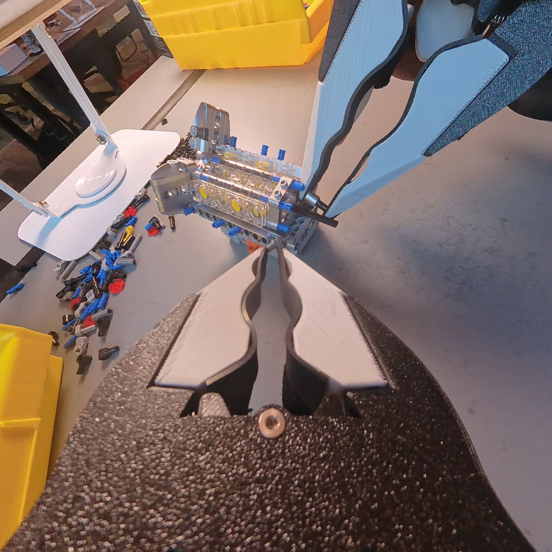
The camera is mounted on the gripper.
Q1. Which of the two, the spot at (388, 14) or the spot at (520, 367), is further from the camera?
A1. The spot at (520, 367)

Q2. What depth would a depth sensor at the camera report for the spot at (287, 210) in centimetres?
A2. About 14.9 centimetres

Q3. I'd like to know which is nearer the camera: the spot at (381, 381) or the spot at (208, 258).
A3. The spot at (381, 381)

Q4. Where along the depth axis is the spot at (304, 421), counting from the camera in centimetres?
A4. About 5.2 centimetres

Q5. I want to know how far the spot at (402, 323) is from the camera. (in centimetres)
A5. About 15.7 centimetres

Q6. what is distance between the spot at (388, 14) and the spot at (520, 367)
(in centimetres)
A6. About 19.1 centimetres

